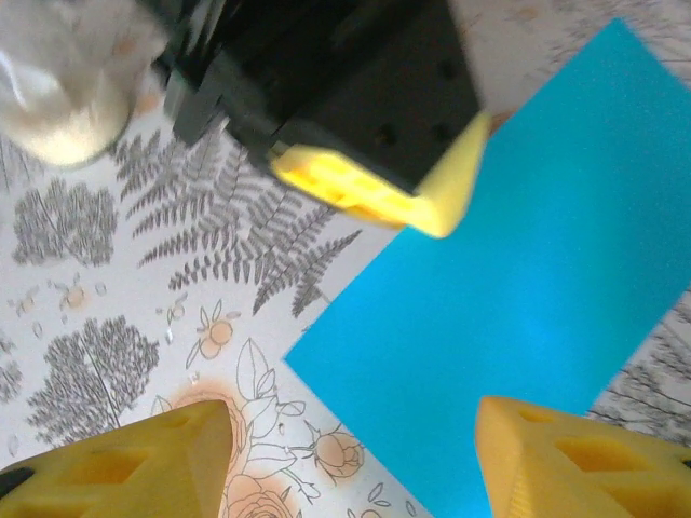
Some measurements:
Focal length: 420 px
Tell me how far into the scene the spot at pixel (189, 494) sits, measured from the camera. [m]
0.072 m

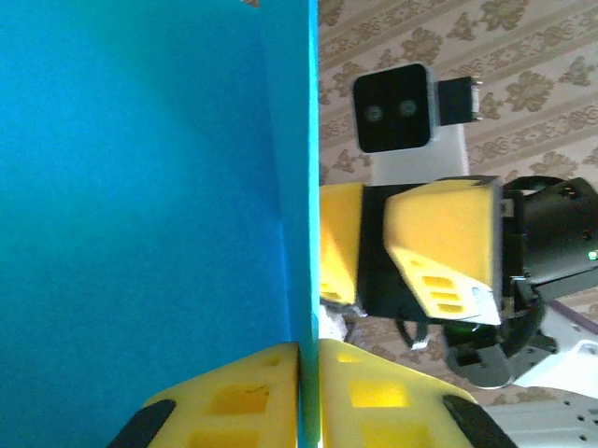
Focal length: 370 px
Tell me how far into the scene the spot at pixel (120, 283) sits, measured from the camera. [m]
0.133 m

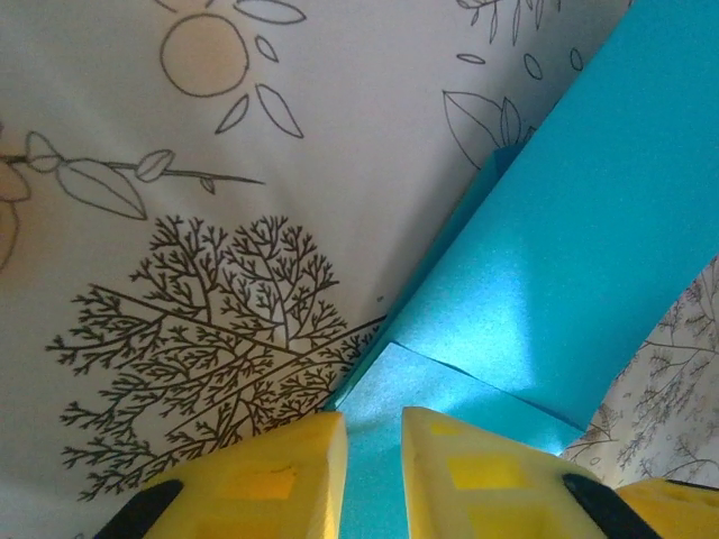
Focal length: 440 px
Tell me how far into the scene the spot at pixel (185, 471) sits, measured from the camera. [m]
0.067 m

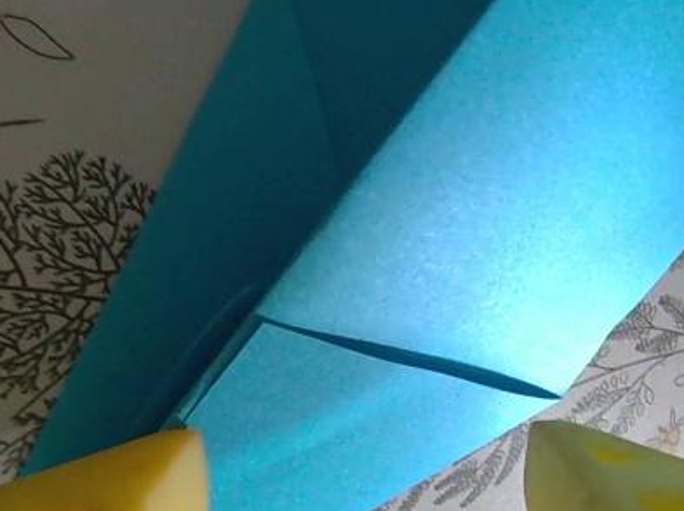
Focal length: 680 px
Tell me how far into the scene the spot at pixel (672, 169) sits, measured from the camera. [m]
0.126 m

